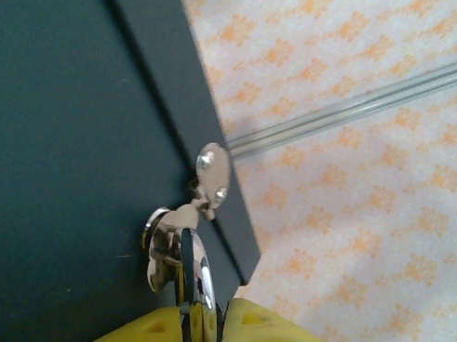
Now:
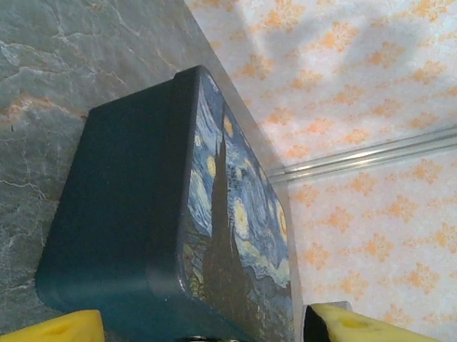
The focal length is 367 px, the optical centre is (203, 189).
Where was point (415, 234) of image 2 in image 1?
[289, 220]
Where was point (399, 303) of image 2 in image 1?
[283, 293]
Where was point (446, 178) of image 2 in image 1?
[309, 163]
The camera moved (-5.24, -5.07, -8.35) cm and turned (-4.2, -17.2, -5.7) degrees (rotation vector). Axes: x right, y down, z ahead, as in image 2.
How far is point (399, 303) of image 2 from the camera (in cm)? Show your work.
In image 1: (283, 293)
Lens distortion: small
Without the rotation = (283, 293) rotated by (4.2, 17.2, 5.7) degrees = (396, 288)
Parallax in y = 288 − 303 = -15 px
Pixels from centre = 288 − 189 = 99 px
Depth = (focal length × move down − pixels from centre × move ahead) ÷ parallax = (367 × (-5.07) − 99 × (-8.35)) ÷ (-15) = (-1860.69 − (-826.65)) ÷ (-15) = -1034.04 ÷ (-15) = 68.9 cm
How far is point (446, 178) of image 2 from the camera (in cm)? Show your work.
In image 1: (309, 163)
Lens distortion: small
Without the rotation = (309, 163) rotated by (4.2, 17.2, 5.7) degrees = (450, 148)
Parallax in y = 148 − 178 = -30 px
Pixels from centre = 148 − 189 = -41 px
Depth = (focal length × move down − pixels from centre × move ahead) ÷ parallax = (367 × (-5.07) − (-41) × (-8.35)) ÷ (-30) = (-1860.69 − 342.35) ÷ (-30) = -2203.04 ÷ (-30) = 73.4 cm
